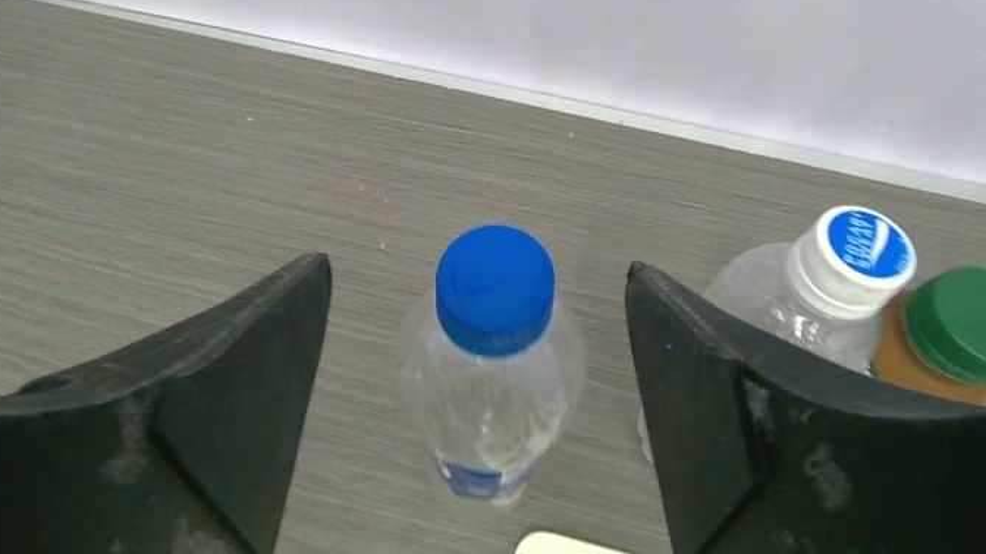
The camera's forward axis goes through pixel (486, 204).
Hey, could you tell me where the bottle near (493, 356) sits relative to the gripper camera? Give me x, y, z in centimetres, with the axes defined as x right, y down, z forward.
(0.2, 3.9, 16.0)
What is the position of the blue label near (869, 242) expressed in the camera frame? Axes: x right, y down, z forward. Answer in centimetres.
(11.8, 1.2, 19.4)
